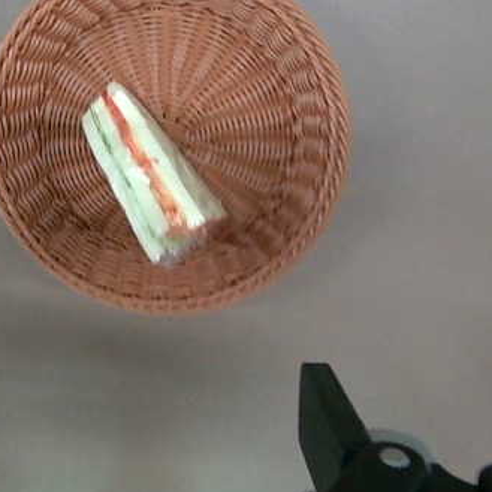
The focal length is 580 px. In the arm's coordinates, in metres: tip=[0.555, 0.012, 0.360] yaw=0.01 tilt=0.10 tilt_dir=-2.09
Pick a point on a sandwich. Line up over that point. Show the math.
Sandwich: pixel (151, 177)
Spot straight below the gripper: (176, 165)
Offset right in the image ≈ -0.018 m
Offset up in the image ≈ -0.008 m
Image right, in the arm's axes = (cos(yaw), sin(yaw)) = (cos(0.01), sin(0.01)) = (1.000, 0.010)
Image up, in the arm's axes = (-sin(yaw), cos(yaw)) = (-0.010, 1.000)
Move = offset right * image right + offset up * image up = -0.018 * (1.000, 0.010) + (-0.008) * (-0.010, 1.000) = (-0.018, -0.008) m
New position = tip + move = (0.555, 0.012) + (-0.018, -0.008) = (0.537, 0.004) m
Distance to move = sqrt((-0.018)^2 + (-0.008)^2) = 0.01970 m
Lined up before moving (within 0.02 m)? 0.01970 < 0.02, so yes
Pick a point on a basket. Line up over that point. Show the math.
Basket: pixel (26, 44)
Spot straight below the gripper: (176, 165)
Offset right in the image ≈ -0.116 m
Offset up in the image ≈ 0.087 m
Image right, in the arm's axes = (cos(yaw), sin(yaw)) = (cos(0.01), sin(0.01)) = (1.000, 0.010)
Image up, in the arm's axes = (-sin(yaw), cos(yaw)) = (-0.010, 1.000)
Move = offset right * image right + offset up * image up = -0.116 * (1.000, 0.010) + 0.087 * (-0.010, 1.000) = (-0.117, 0.086) m
New position = tip + move = (0.555, 0.012) + (-0.117, 0.086) = (0.438, 0.098) m
Distance to move = sqrt((-0.117)^2 + 0.086^2) = 0.145 m
Lined up before moving (within 0.02 m)? 0.145 >= 0.02, so no
